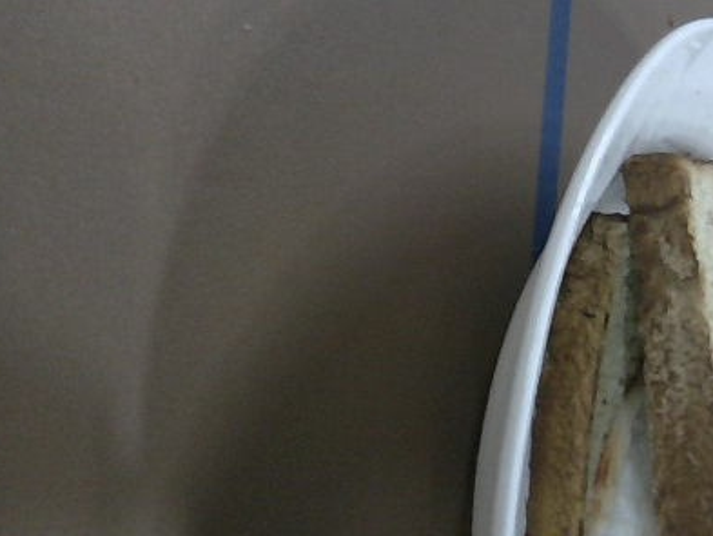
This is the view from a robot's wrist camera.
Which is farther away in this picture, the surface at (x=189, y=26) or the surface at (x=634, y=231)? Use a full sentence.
Of the surface at (x=189, y=26) and the surface at (x=634, y=231), the camera is farther from the surface at (x=634, y=231).
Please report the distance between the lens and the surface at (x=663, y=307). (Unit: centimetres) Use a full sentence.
Looking through the camera, the surface at (x=663, y=307) is about 18.4 centimetres away.
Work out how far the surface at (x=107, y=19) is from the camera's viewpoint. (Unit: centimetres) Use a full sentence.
The surface at (x=107, y=19) appears at a camera distance of 14.1 centimetres.
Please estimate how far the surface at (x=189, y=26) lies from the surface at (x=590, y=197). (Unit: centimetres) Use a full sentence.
The distance of the surface at (x=189, y=26) from the surface at (x=590, y=197) is about 9.1 centimetres.
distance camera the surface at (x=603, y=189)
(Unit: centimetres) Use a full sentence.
The camera sees the surface at (x=603, y=189) at a depth of 18.8 centimetres.
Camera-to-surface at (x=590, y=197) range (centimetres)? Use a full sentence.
The distance from the camera to the surface at (x=590, y=197) is 18.2 centimetres.
